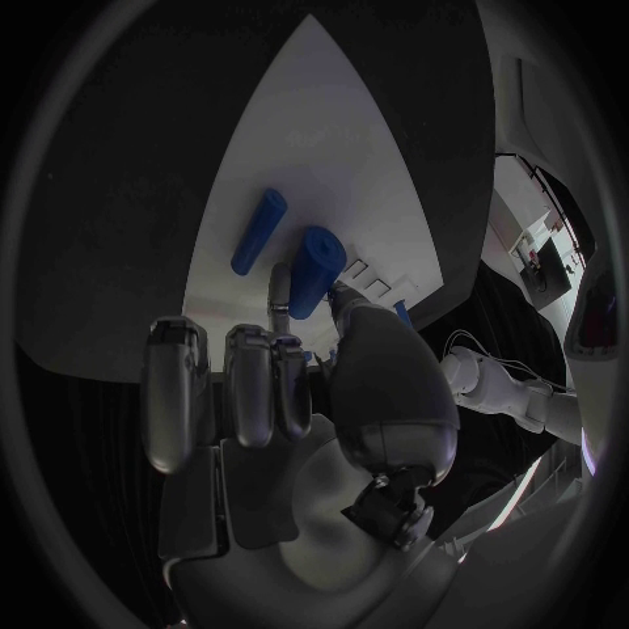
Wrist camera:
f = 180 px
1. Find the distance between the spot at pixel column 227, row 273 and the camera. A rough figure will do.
Approx. 13 centimeters
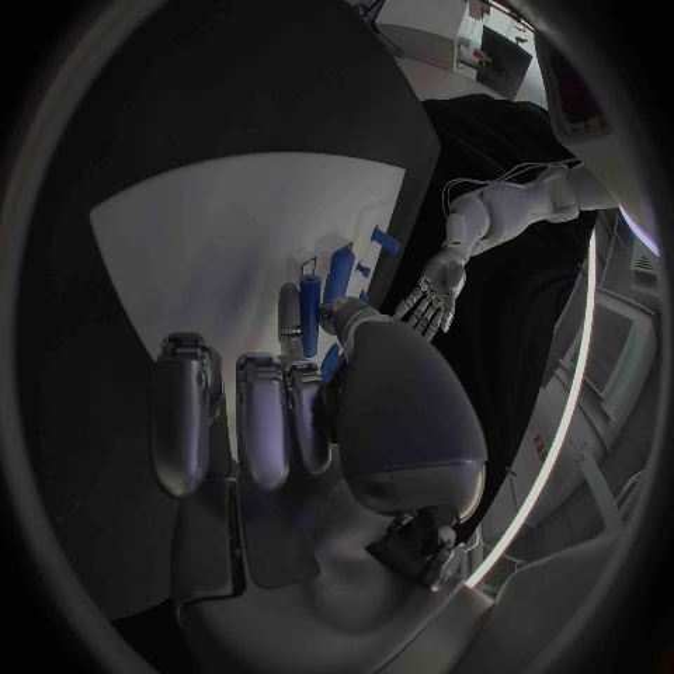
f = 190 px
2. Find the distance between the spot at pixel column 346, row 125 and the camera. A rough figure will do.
Approx. 12 centimeters
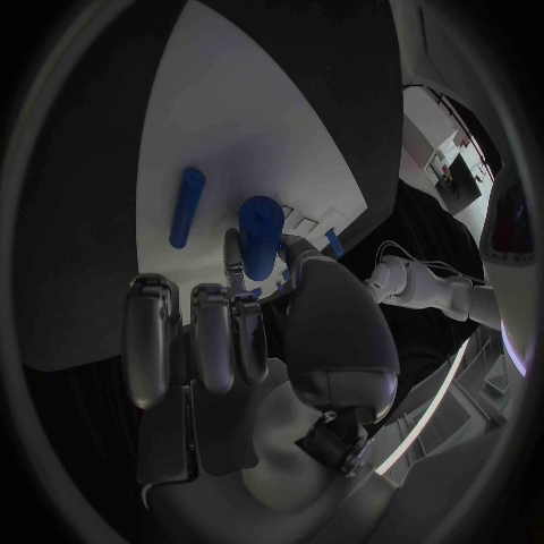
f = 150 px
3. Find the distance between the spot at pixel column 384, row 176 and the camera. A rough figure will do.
Approx. 21 centimeters
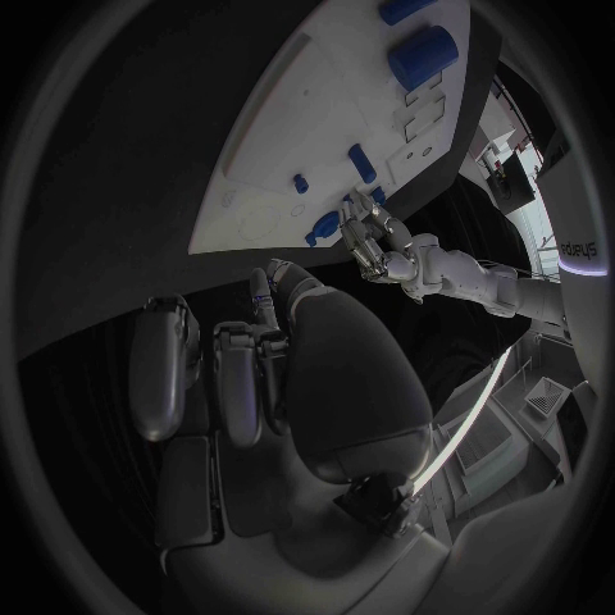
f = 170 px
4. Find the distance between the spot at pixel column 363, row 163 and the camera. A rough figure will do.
Approx. 15 centimeters
